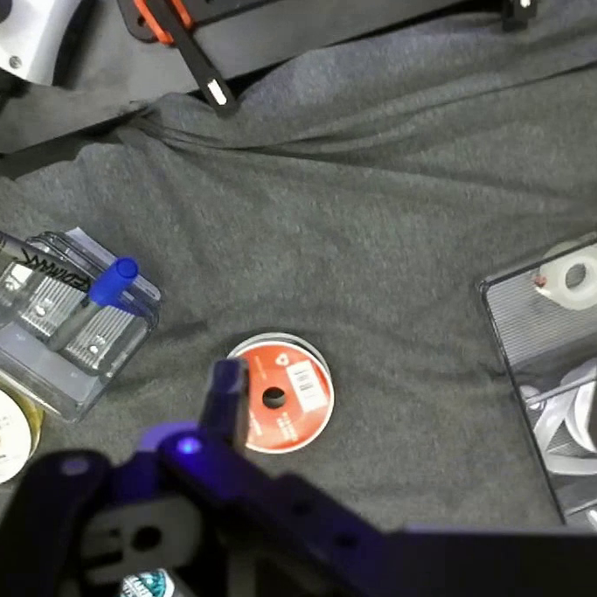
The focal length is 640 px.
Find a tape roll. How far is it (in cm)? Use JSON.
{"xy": [582, 267], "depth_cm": 53.7}
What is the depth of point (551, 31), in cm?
48.1
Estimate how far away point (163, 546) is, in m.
0.114
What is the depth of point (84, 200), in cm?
50.9
